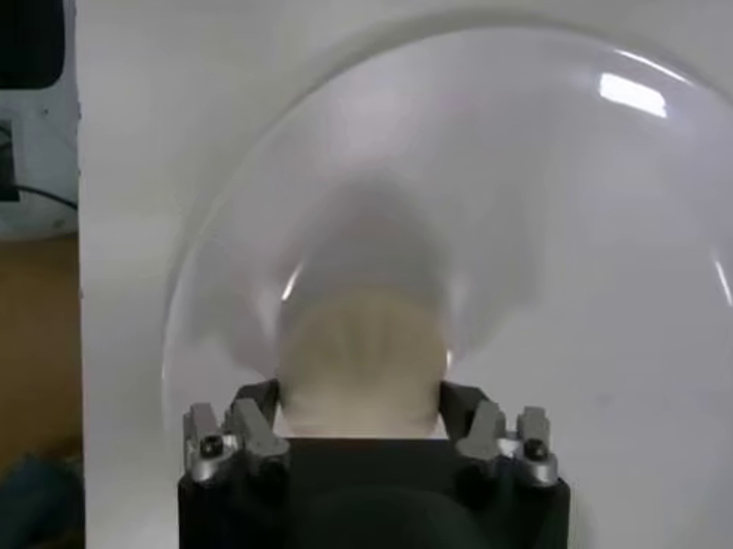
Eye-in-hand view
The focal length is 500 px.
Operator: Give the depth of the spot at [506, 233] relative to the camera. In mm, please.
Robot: Close to 252 millimeters.
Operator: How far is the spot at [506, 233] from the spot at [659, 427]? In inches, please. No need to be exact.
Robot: Just about 5 inches.
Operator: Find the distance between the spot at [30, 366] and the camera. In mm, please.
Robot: It's roughly 987 millimeters from the lens.
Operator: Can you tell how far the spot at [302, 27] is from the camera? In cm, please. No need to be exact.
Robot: Its depth is about 25 centimeters.
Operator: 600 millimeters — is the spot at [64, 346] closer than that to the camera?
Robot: Nope
